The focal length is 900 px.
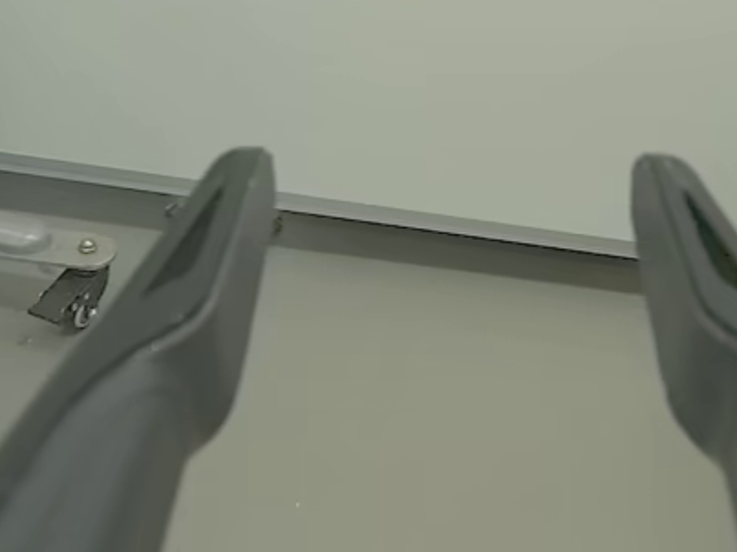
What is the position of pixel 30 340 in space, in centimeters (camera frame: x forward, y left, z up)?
(79.1, 28.5, -5.3)

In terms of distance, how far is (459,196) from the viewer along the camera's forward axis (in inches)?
34.69

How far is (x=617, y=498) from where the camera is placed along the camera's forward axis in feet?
2.463

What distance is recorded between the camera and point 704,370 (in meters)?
0.081

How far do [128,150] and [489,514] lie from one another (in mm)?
461

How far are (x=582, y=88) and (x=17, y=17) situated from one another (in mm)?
510

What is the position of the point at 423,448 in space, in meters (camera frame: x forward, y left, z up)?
(0.762, -0.047, -0.140)

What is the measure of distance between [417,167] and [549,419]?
262mm

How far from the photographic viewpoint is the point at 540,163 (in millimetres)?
856

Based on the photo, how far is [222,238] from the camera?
8.8cm

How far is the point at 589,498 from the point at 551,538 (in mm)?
57

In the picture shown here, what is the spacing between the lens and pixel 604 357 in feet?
2.888

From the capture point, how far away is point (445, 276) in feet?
3.090

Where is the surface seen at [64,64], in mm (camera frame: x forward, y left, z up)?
(800, 272, 190)

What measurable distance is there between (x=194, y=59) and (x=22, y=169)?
21.0 centimetres

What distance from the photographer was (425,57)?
0.790 m

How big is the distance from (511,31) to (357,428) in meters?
0.367

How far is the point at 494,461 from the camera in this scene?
76.0 centimetres
